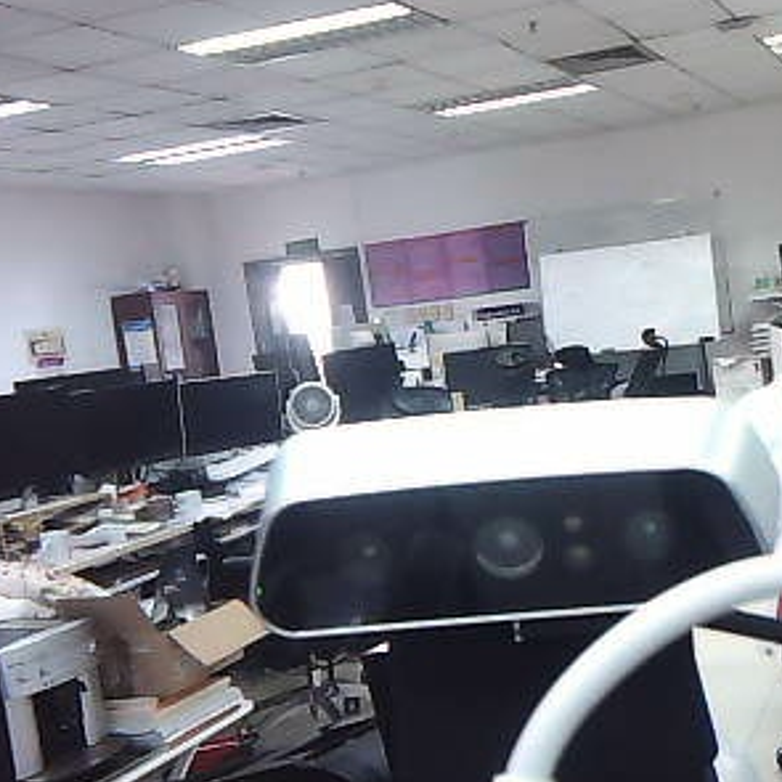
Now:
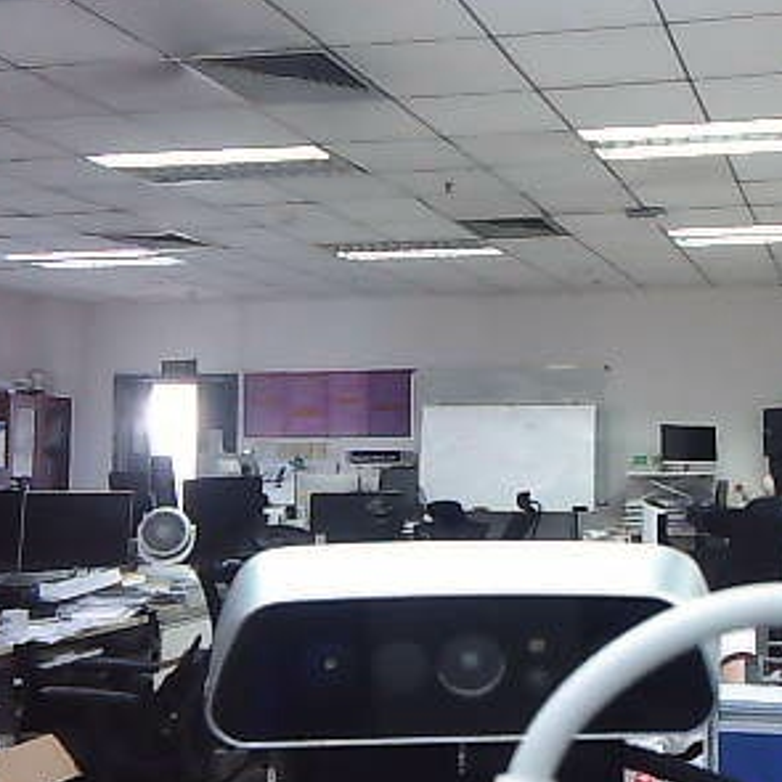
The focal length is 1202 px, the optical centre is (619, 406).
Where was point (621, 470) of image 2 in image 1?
[744, 295]
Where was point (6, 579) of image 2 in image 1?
[175, 464]
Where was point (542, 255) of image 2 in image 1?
[637, 85]
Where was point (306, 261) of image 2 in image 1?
[405, 124]
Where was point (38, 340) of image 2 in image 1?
[166, 237]
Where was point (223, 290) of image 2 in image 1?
[330, 164]
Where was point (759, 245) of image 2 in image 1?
out of view
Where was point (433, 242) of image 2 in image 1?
[526, 87]
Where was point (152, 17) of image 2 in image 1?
out of view
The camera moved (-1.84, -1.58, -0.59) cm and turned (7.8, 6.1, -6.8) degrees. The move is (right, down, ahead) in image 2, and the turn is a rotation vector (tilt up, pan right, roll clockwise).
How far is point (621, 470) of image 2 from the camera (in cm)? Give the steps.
Match in image 1: (744, 295)
Lens distortion: small
Without the rotation = (744, 295) rotated by (-7.8, -6.1, 6.8) degrees = (618, 467)
Parallax in x = 618 - 621 = -3 px, too small to triangulate
Estimated depth ≈ 565.2 cm
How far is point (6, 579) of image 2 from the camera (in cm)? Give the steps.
Match in image 1: (175, 464)
Lens distortion: small
Without the rotation = (175, 464) rotated by (-7.8, -6.1, 6.8) degrees = (2, 572)
Parallax in y = 572 - 579 = -7 px, too small to triangulate
Estimated depth ≈ 339.1 cm
